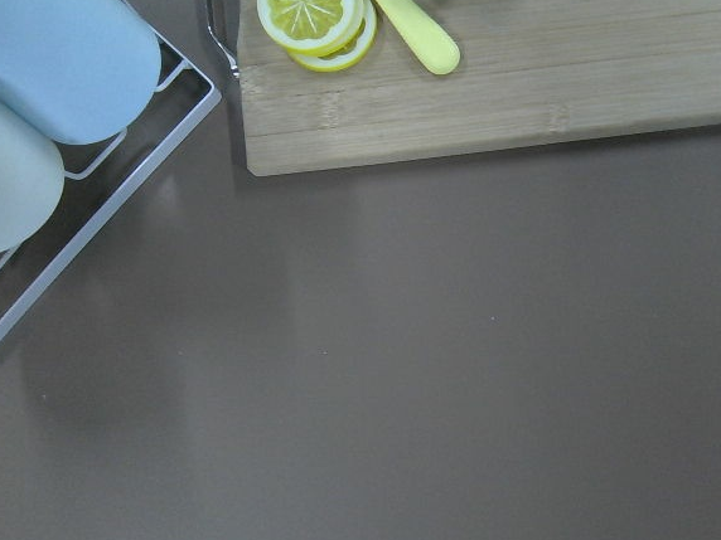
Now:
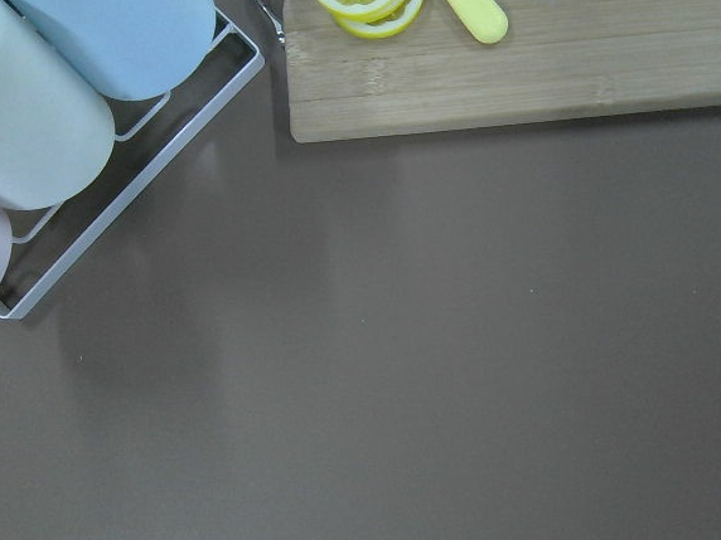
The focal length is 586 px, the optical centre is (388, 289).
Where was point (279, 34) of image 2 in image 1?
[233, 69]
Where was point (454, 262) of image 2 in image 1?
[414, 291]
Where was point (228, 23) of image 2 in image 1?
[183, 59]
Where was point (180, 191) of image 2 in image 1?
[140, 228]
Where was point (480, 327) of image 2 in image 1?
[442, 356]
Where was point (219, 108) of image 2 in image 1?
[177, 144]
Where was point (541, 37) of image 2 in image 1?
[493, 66]
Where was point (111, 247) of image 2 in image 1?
[72, 285]
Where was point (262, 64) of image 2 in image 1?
[219, 99]
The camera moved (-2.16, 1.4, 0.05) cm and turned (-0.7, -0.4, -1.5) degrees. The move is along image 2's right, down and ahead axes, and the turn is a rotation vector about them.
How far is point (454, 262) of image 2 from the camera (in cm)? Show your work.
Match in image 1: (414, 291)
Lens distortion: small
Without the rotation = (414, 291) rotated by (0.7, 0.4, 1.5) degrees = (418, 285)
Shift in x = 418 - 454 = -36 px
Pixels from centre = 418 - 388 = 30 px
Depth = (focal length * move right - pixels from centre * move ahead) / shift = (586 * (-2.16) - 30 * 0.05) / (-36) = (-1265.76 - 1.5) / (-36) = -1267.26 / (-36) = 35.2 cm
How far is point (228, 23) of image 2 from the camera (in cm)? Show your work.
Match in image 1: (183, 59)
Lens distortion: small
Without the rotation = (183, 59) rotated by (0.7, 0.4, 1.5) degrees = (193, 46)
Shift in x = 193 - 228 = -35 px
Pixels from centre = 193 - 388 = -195 px
Depth = (focal length * move right - pixels from centre * move ahead) / shift = (586 * (-2.16) - (-195) * 0.05) / (-35) = (-1265.76 - (-9.75)) / (-35) = -1256.01 / (-35) = 35.9 cm
